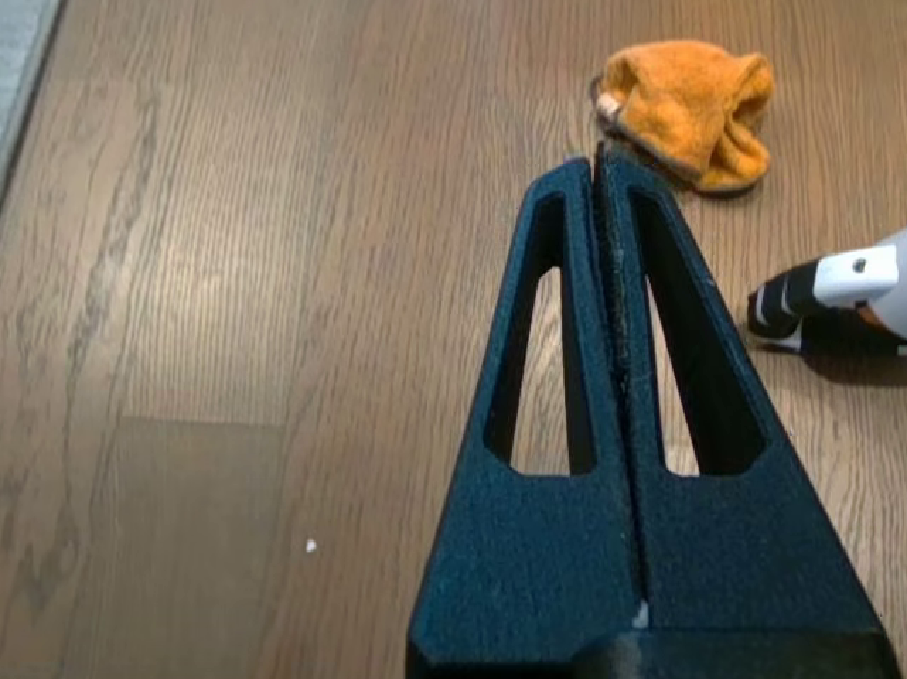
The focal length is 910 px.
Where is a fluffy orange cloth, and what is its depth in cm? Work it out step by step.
Pixel: (684, 95)
Endpoints: (597, 109), (756, 120)
Span in the image = sqrt((756 - 597)^2 + (120 - 109)^2) = 159 px
Real span: about 13.8 cm
Depth = focal length * real span / span in the image = 910 * 13.8 / 159 = 79.0 cm
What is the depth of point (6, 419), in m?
0.690
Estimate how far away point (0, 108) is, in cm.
79.7
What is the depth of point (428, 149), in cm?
78.4
